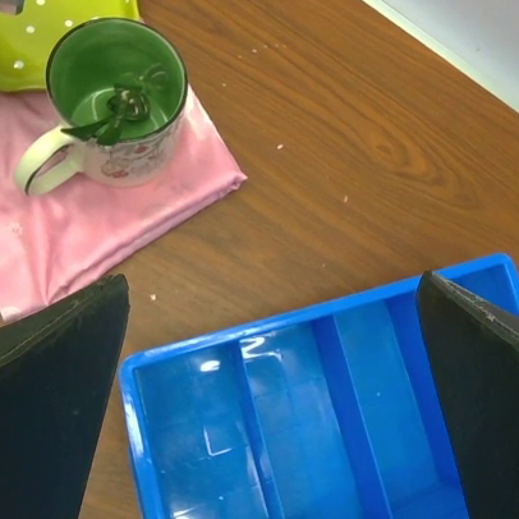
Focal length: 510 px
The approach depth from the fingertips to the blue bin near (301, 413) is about 0.072 meters.
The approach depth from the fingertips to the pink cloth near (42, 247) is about 0.170 meters.
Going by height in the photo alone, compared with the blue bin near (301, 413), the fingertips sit higher.
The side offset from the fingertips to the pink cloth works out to 0.196 meters left.
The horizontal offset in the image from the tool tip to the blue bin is 0.023 meters right.
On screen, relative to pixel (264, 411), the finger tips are higher.
